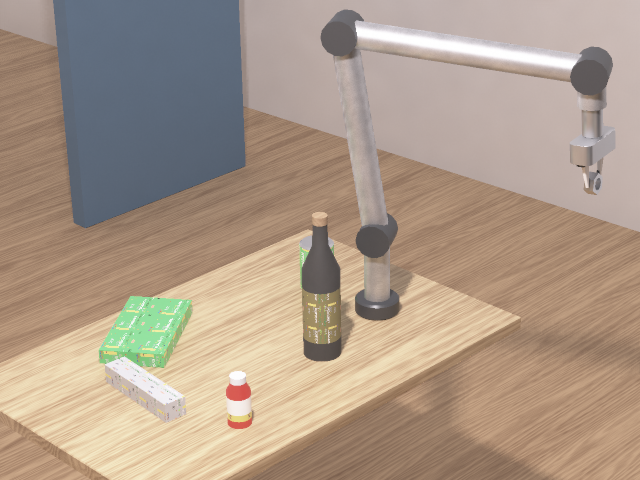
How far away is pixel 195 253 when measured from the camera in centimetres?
549.3

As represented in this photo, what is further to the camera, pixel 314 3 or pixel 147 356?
pixel 314 3

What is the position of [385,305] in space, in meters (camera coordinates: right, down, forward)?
(0.135, 0.135, 3.326)

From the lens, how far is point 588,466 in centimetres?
428.0

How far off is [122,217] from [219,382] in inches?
107.03

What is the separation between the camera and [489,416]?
14.812ft

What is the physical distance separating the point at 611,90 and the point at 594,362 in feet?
3.678

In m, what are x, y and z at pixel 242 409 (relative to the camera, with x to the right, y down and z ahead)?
(-0.142, 0.310, 2.953)

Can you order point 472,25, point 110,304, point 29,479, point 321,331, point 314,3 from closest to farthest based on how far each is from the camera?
point 321,331
point 29,479
point 110,304
point 472,25
point 314,3

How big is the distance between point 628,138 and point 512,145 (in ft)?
1.644

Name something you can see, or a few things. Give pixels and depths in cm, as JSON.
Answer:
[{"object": "bottle", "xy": [238, 401], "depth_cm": 294.4}]

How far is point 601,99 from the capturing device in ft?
9.948

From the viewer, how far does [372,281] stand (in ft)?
10.890

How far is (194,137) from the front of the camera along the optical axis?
233.52 inches

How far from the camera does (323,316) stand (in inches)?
123.84

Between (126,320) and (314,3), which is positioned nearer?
(126,320)

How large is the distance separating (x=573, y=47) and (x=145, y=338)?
272.7cm

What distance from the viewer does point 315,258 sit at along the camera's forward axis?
10.202 ft
